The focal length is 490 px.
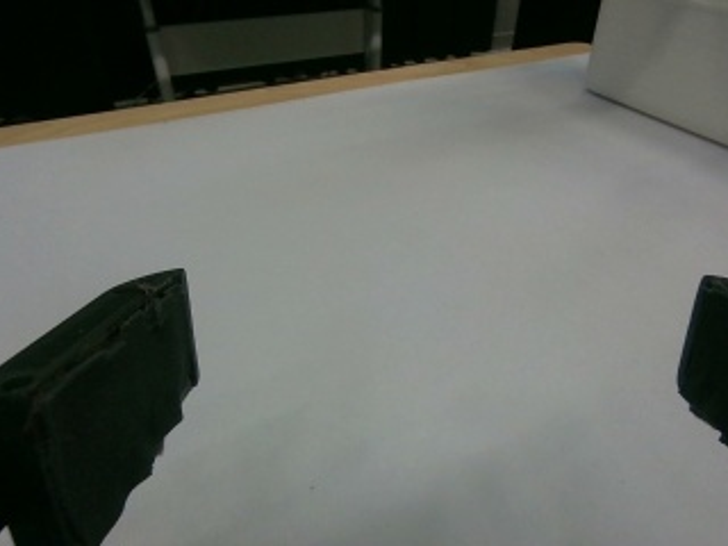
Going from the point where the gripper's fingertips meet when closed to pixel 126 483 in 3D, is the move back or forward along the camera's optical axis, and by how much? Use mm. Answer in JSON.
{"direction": "back", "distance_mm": 40}

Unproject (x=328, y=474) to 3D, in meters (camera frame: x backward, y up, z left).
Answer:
(-0.168, -0.069, 0.012)

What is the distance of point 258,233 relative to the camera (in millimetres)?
278

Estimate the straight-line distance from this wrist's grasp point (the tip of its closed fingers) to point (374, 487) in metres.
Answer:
0.085

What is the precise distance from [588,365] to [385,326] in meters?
0.089

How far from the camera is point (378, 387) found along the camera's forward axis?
19.6 cm

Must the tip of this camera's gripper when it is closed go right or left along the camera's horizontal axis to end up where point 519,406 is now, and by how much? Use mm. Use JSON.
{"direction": "right", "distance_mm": 45}

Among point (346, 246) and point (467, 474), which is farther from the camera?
point (346, 246)

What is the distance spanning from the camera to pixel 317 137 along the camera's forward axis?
0.378m

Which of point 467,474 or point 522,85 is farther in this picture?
point 522,85

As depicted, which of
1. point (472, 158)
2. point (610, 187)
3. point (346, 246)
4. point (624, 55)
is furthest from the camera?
point (624, 55)

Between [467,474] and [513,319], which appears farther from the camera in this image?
[513,319]

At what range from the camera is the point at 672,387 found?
0.646ft

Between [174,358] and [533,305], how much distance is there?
189 mm

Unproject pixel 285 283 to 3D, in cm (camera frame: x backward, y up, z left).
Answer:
(-24.5, -0.5, 3.8)

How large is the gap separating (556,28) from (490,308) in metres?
1.423

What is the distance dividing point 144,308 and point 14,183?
308mm

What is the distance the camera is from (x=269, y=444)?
6.96 inches

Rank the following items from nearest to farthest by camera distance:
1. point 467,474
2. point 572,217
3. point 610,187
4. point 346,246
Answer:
1. point 467,474
2. point 346,246
3. point 572,217
4. point 610,187

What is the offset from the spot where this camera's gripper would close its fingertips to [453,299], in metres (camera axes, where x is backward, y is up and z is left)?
(-0.126, -0.006, -0.027)

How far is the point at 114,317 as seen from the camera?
2.86 inches

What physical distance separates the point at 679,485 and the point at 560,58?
53.3 cm

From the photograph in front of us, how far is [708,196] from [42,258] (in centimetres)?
40.4

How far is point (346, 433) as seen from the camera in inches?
7.11

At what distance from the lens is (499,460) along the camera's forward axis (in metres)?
0.172

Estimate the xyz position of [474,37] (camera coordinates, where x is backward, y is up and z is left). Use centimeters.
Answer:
(-248.6, 120.6, -56.7)

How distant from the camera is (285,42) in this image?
1.702 metres
